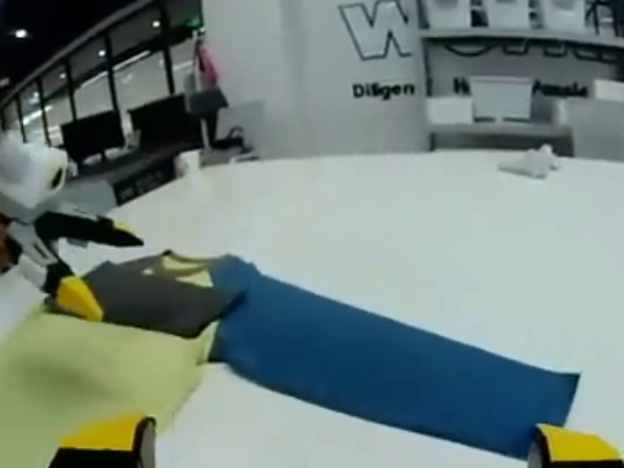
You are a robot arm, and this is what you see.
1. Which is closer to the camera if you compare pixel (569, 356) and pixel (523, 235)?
Pretty sure it's pixel (569, 356).
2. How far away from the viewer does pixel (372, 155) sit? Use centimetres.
Approximately 110.0cm.
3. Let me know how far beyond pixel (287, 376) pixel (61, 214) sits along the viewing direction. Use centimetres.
Estimated 5.4cm.
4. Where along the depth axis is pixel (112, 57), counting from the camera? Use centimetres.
Somewhere near 382.7cm.
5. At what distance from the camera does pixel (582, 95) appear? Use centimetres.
It's 199.0cm away.
